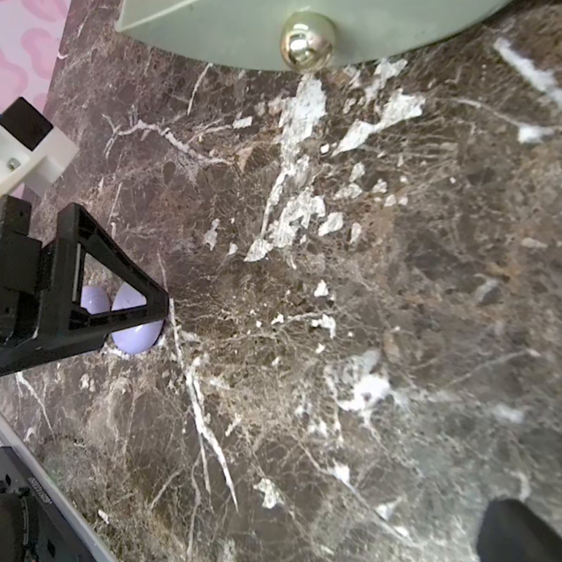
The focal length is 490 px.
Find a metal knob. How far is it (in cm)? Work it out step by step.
Location: (309, 33)
Edges: (282, 36), (334, 48)
Apparent size = sqrt((334 - 282)^2 + (48 - 36)^2) = 53 px
True size ≈ 2.2 cm
Depth = focal length * true size / apparent size = 490 * 2.2 / 53 = 20.3 cm
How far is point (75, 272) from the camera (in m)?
0.23
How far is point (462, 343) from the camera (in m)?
0.18
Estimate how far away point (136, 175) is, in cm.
40.7
